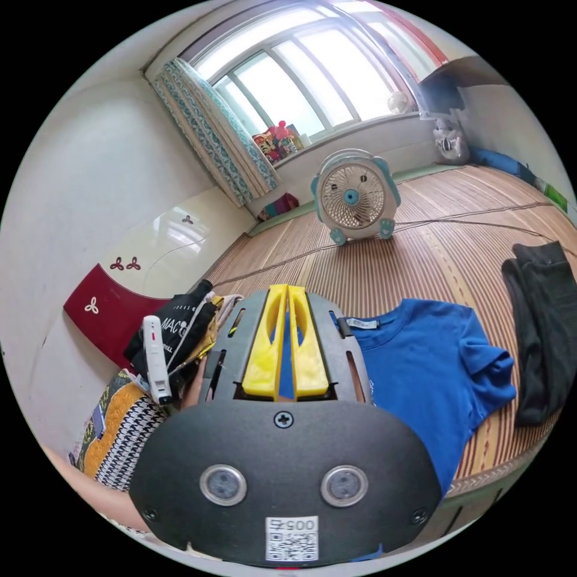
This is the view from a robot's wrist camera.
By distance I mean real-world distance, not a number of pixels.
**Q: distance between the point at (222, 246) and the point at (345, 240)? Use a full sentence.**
A straight line from the point at (222, 246) to the point at (345, 240) would be 1039 mm long.

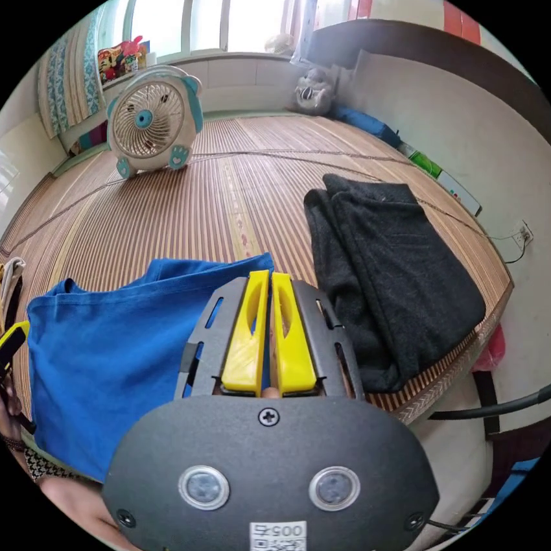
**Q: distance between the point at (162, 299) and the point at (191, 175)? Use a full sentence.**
A straight line from the point at (162, 299) to the point at (191, 175) would be 342 mm long.

